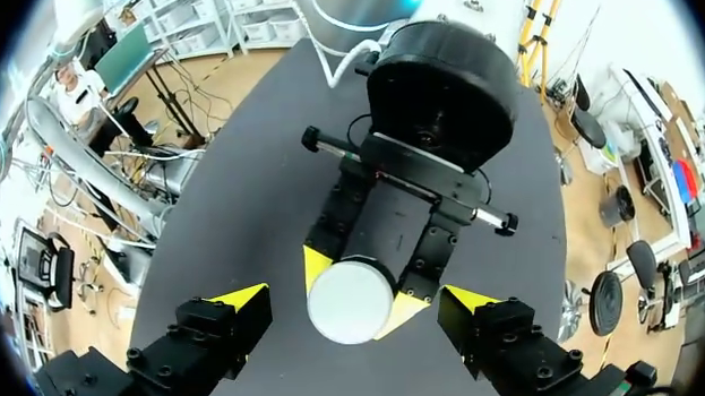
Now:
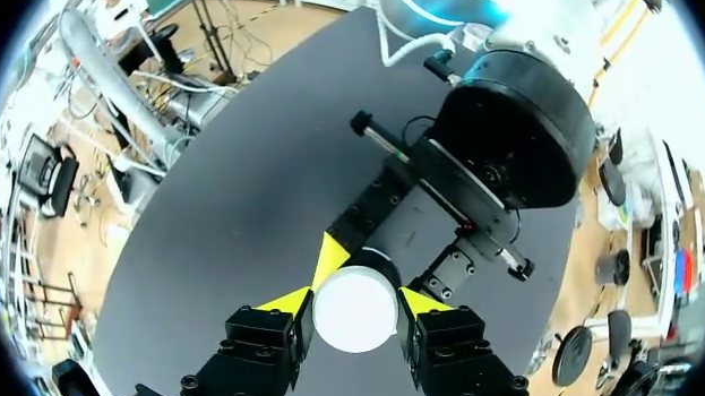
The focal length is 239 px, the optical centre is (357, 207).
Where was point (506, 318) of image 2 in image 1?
[519, 287]
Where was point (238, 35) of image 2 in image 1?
[196, 97]
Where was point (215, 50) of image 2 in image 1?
[178, 116]
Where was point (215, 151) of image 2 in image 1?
[196, 206]
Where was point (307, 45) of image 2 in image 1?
[258, 89]
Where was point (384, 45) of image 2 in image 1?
[326, 68]
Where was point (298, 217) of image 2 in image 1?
[286, 248]
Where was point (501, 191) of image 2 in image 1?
[446, 150]
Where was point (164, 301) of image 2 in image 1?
hidden
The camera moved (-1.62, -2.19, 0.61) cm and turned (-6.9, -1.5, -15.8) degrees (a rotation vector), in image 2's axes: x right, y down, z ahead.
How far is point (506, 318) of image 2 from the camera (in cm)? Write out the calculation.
In image 1: (519, 287)
Lens distortion: too large to triangulate
Depth: about 27.5 cm
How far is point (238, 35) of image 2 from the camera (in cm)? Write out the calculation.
In image 1: (196, 97)
Lens distortion: too large to triangulate
Depth: about 149.5 cm
